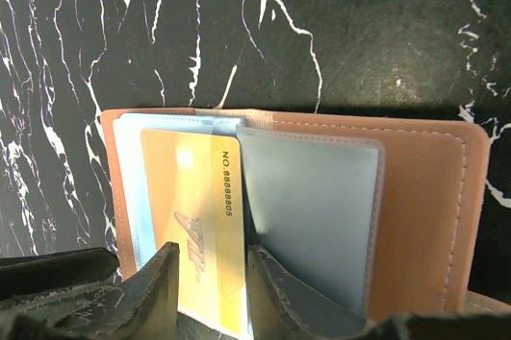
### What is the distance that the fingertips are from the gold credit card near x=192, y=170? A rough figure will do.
Roughly 3 cm.

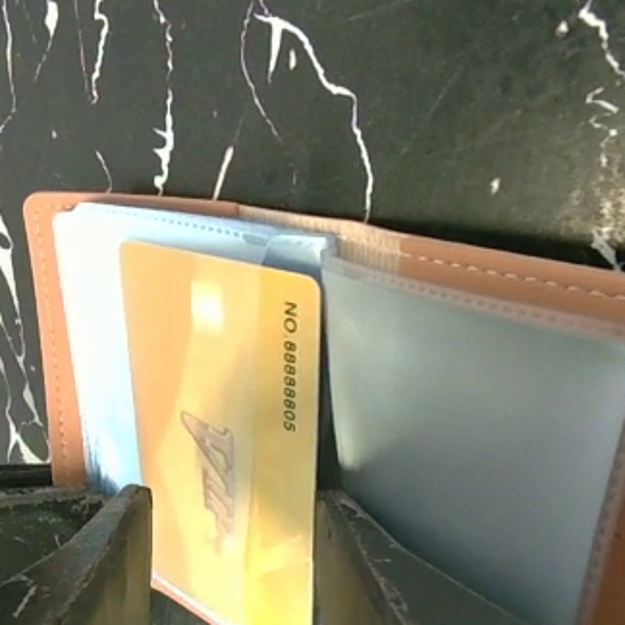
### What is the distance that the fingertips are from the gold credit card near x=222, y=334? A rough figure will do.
Roughly 3 cm.

